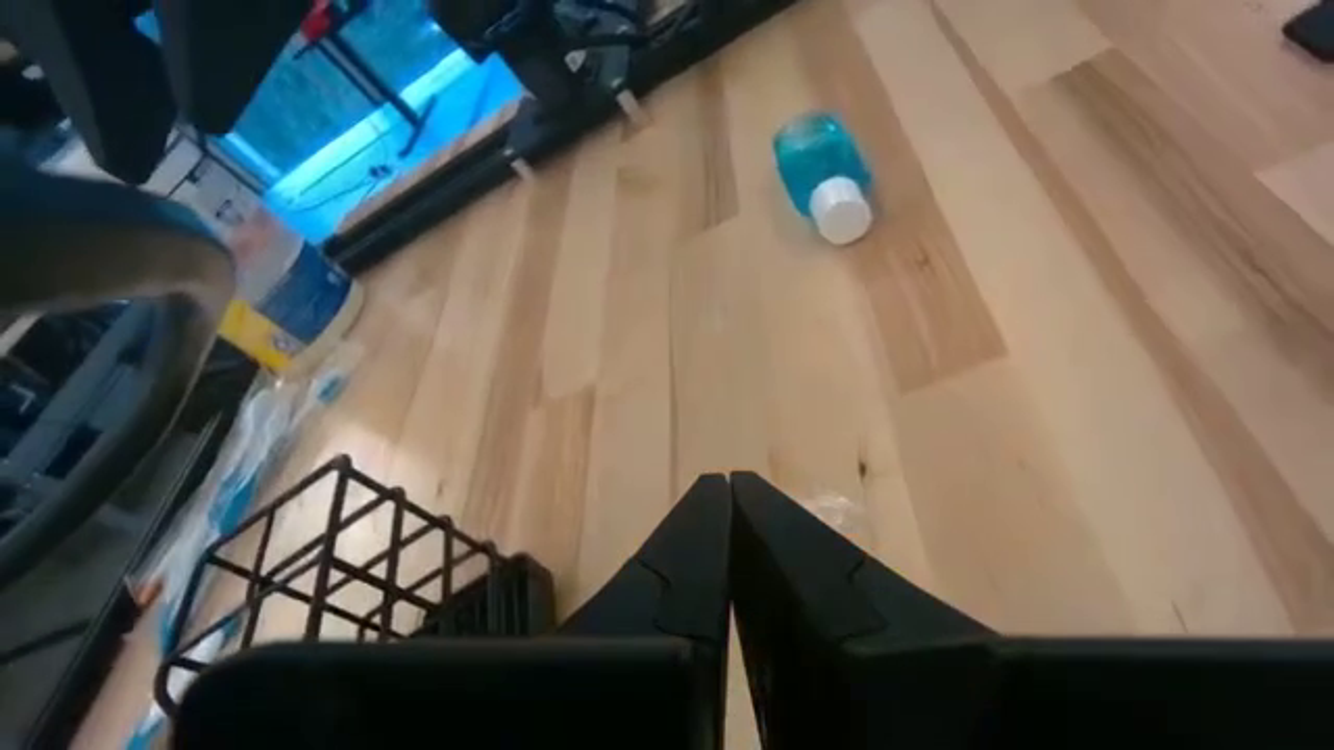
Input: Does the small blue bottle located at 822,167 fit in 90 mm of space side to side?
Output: Yes.
